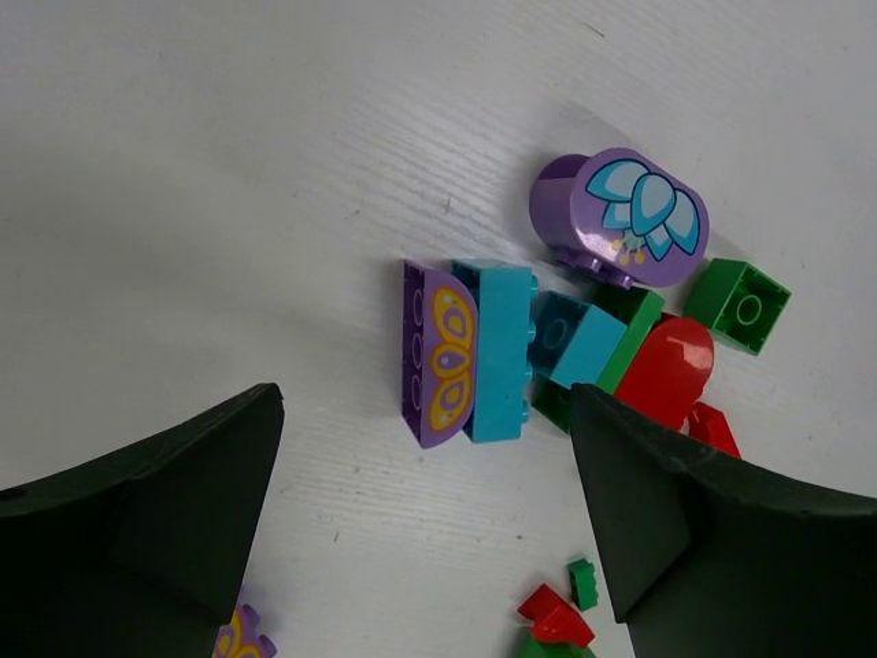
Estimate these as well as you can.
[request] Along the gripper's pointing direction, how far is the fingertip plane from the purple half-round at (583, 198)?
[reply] 7.1 cm or so.
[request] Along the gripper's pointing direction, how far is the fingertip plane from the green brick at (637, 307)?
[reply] 5.4 cm or so.
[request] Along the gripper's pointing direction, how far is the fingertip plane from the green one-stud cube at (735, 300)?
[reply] 7.3 cm or so.
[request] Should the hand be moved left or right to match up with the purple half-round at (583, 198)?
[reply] Pretty sure it's right.
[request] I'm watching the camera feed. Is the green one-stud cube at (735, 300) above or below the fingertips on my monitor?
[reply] The green one-stud cube at (735, 300) appears above the fingertips in the image.
